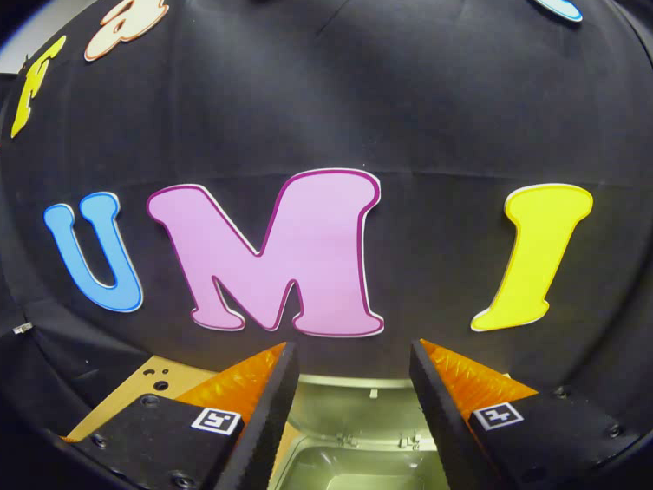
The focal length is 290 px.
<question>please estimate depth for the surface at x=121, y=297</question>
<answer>481 mm</answer>
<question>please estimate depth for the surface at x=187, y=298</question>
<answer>457 mm</answer>
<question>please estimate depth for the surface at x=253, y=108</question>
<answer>301 mm</answer>
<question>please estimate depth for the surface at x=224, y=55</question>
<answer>270 mm</answer>
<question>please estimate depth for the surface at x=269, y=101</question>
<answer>295 mm</answer>
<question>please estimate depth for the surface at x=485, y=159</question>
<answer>284 mm</answer>
